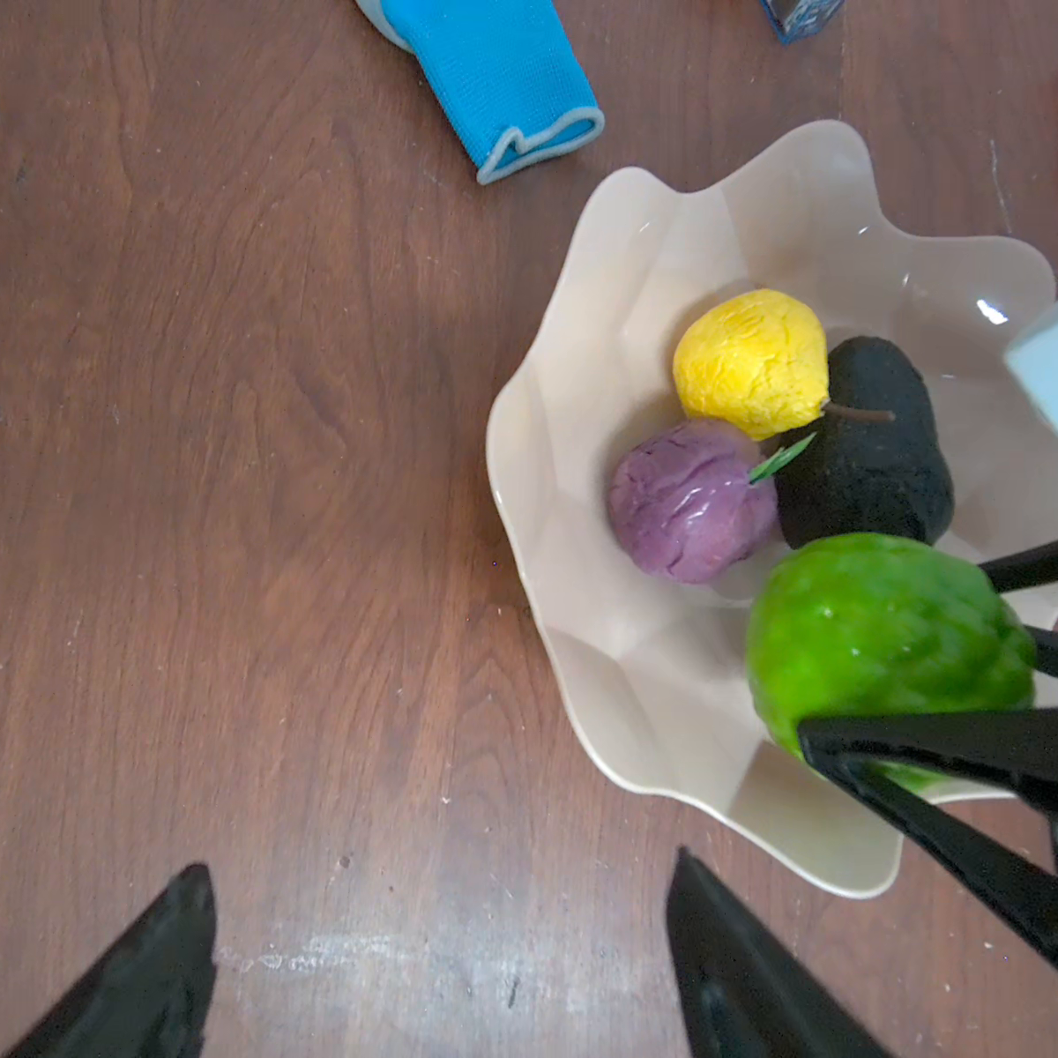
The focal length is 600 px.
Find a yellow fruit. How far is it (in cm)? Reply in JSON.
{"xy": [751, 362], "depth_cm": 22.7}
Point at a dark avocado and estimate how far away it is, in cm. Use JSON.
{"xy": [872, 459], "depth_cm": 22.4}
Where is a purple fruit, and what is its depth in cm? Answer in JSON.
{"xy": [685, 501], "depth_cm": 21.5}
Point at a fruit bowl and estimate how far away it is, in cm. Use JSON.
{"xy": [621, 642], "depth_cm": 23.0}
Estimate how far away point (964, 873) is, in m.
0.156
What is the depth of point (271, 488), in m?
0.243
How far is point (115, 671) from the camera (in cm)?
22.5
